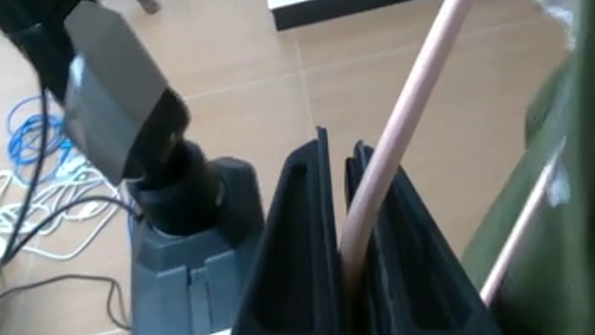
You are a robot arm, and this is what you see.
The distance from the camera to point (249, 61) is 194.3 centimetres.
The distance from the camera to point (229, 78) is 190.6 centimetres.
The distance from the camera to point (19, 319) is 133.0 centimetres.
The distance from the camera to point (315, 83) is 176.9 centimetres.
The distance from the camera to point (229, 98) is 183.3 centimetres.
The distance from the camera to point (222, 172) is 60.3 centimetres.
